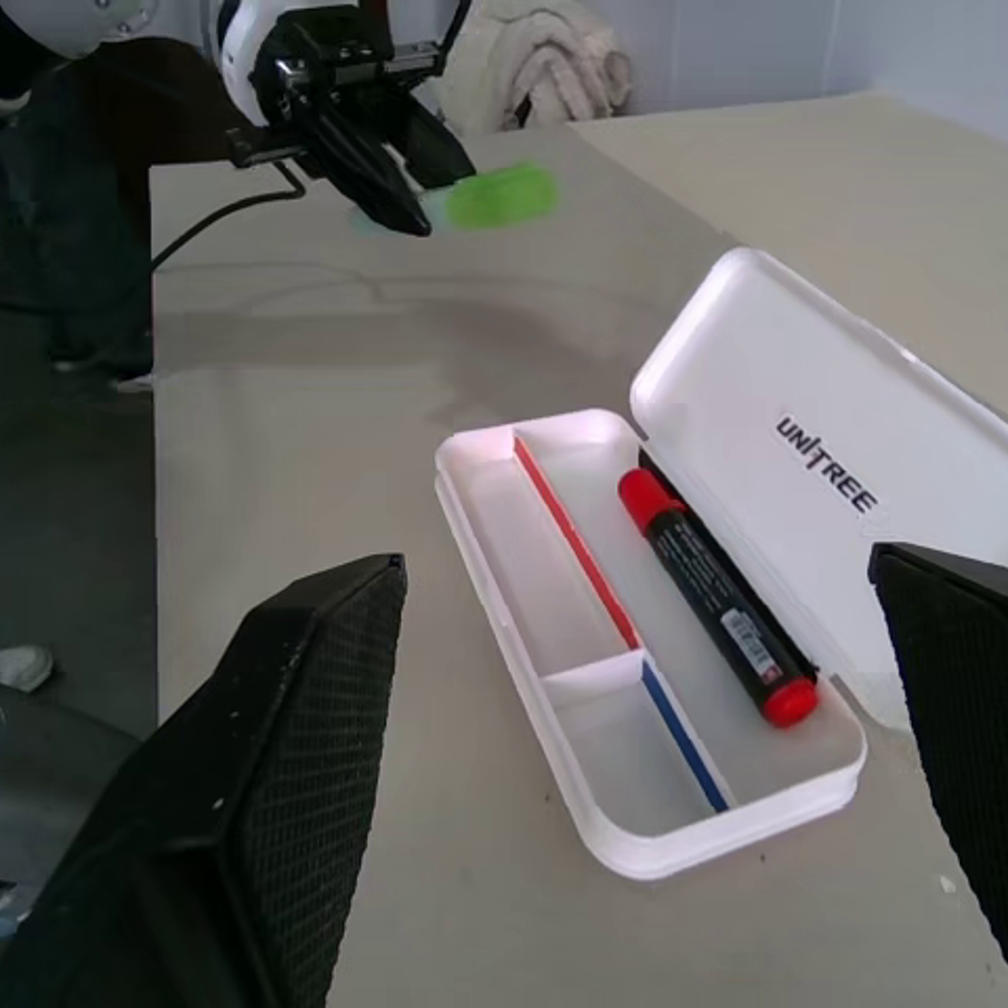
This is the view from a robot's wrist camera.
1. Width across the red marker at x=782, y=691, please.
1.8 centimeters
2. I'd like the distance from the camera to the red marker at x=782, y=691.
26.1 centimeters
